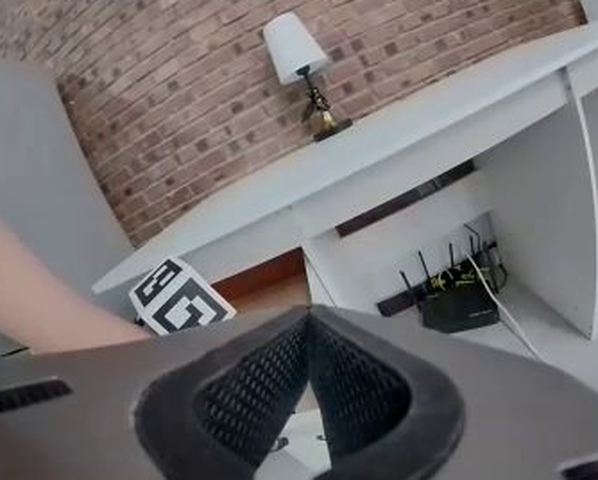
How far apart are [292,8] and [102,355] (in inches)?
39.49

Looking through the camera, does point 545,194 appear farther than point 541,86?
Yes

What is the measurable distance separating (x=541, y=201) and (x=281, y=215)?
64.9cm

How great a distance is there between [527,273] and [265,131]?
1027 mm

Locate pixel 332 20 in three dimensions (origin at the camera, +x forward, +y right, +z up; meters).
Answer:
(0.697, 0.108, 0.717)

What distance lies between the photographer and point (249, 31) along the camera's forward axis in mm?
719

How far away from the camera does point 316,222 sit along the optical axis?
1.314 ft

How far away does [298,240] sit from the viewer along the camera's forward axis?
0.41 m

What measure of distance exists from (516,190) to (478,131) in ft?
1.45

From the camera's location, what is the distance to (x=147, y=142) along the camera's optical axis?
2.913 ft

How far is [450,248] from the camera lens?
2.983ft

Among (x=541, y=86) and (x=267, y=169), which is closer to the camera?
(x=541, y=86)

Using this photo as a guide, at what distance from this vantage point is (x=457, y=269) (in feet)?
3.15

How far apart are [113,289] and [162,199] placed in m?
0.67

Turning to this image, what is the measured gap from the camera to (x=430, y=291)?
99.9 centimetres

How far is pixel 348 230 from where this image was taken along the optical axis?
0.90 metres

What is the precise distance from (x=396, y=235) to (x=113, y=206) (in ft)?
3.60

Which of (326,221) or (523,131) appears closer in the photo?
(326,221)

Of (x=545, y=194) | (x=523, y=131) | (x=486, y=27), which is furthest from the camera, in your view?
(x=486, y=27)

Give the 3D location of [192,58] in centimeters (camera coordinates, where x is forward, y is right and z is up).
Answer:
(76.0, -38.3, 60.7)

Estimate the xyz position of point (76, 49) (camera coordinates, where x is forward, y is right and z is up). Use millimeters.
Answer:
(733, -929, 699)

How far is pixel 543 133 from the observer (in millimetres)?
417

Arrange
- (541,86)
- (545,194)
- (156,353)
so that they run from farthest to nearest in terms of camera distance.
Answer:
(545,194) > (541,86) > (156,353)
